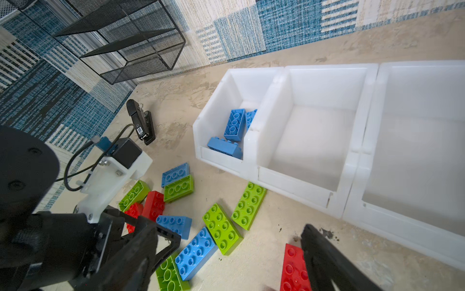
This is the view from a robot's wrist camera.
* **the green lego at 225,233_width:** 1.4 in
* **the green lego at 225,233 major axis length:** 2.5 in
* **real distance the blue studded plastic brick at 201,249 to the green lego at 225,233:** 1.6 in
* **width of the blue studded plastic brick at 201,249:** 1.4 in
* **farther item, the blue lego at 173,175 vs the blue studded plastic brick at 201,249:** the blue lego
